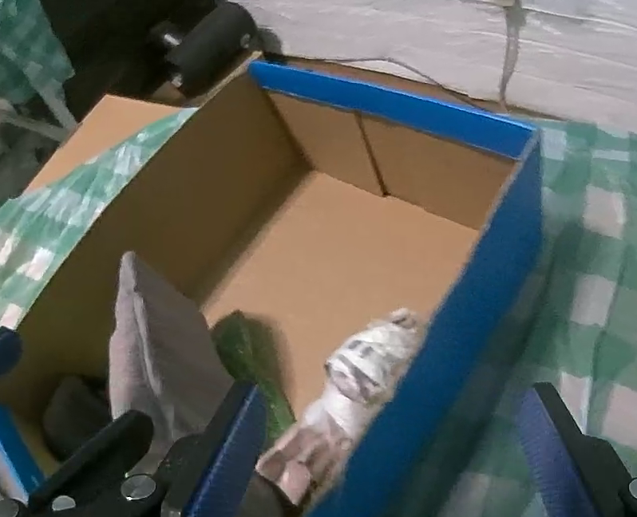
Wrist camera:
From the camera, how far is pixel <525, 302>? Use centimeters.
28.5 centimeters
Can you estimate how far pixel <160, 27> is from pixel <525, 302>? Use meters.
1.011 meters
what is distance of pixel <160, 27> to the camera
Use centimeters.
98.3 centimeters
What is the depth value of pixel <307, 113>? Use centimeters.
34.6 centimeters
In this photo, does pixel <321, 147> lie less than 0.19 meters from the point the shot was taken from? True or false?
false
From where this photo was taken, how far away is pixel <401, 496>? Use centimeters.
24.7 centimeters
